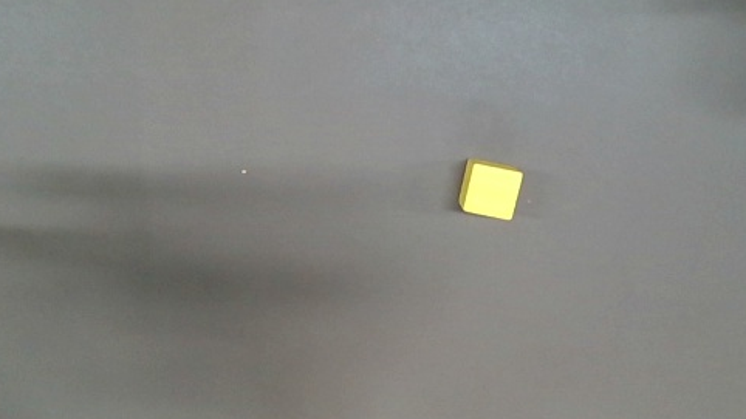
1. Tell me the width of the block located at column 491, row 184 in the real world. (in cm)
5.3 cm
